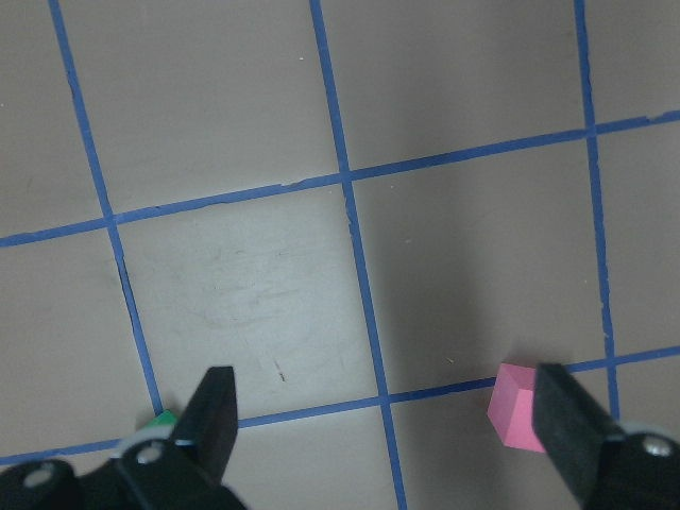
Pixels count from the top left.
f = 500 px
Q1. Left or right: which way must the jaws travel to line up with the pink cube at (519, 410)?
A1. Right

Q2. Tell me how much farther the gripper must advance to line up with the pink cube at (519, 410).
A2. 27.1 centimeters

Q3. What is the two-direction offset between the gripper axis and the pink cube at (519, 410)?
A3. Right 13.8 centimeters, then down 16.3 centimeters

